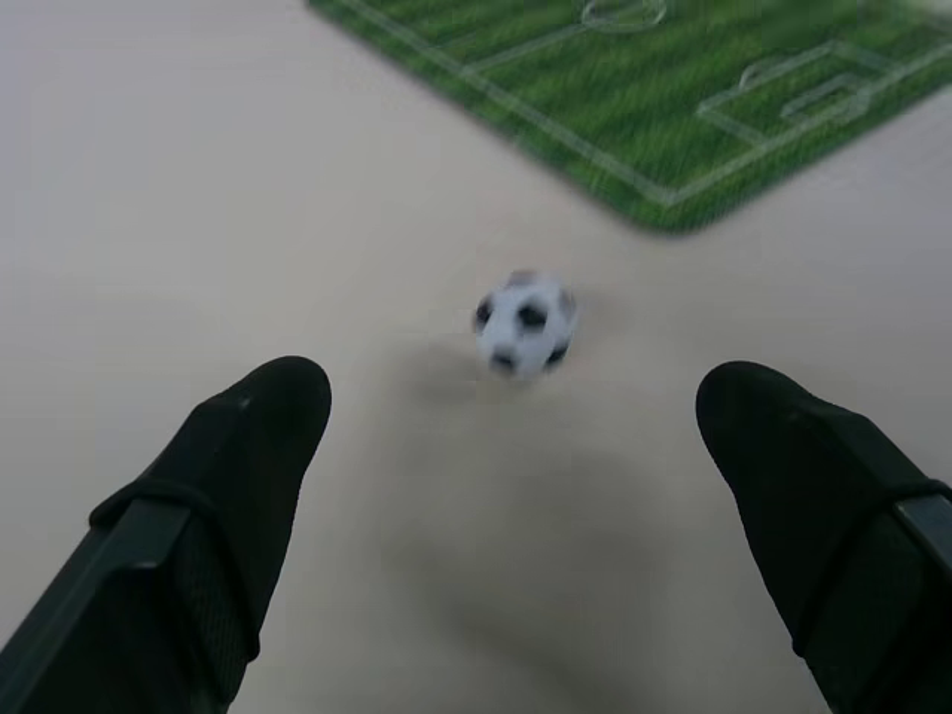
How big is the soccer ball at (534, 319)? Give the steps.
Real size ≈ 2.5 cm
Endpoints: (486, 360), (567, 291)
Apparent size = √((567 − 486)² + (360 − 291)²) = 106 px
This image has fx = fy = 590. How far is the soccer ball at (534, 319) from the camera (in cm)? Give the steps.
Depth = focal length × real size / apparent size = 590 × 2.5 / 106 = 13.9 cm
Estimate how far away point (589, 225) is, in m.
0.176
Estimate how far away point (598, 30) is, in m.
0.269
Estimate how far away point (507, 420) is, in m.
0.126
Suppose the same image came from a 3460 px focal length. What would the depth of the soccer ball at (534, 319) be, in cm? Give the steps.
Depth = focal length × real size / apparent size = 3460 × 2.5 / 106 = 81.6 cm
